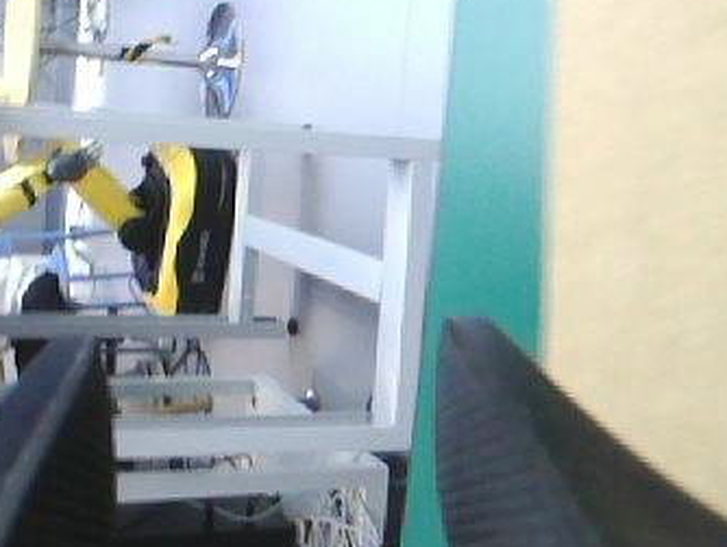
Operator: So which is further, the spot at pixel (x=538, y=450) or the spot at pixel (x=229, y=541)?
(a) the spot at pixel (x=538, y=450)
(b) the spot at pixel (x=229, y=541)
Robot: b
Operator: So which is further, the spot at pixel (x=484, y=103) or the spot at pixel (x=399, y=262)?
(a) the spot at pixel (x=399, y=262)
(b) the spot at pixel (x=484, y=103)
Robot: a
Operator: So which is further, the spot at pixel (x=307, y=293) or the spot at pixel (x=462, y=81)?
(a) the spot at pixel (x=307, y=293)
(b) the spot at pixel (x=462, y=81)
Robot: a
Operator: how far away is the spot at pixel (x=399, y=262) from the spot at pixel (x=538, y=450)
(a) 2.17 m
(b) 1.26 m
Robot: a
Operator: Is the spot at pixel (x=401, y=25) less than 3.3 m from the camera?
(a) Yes
(b) No
Robot: a
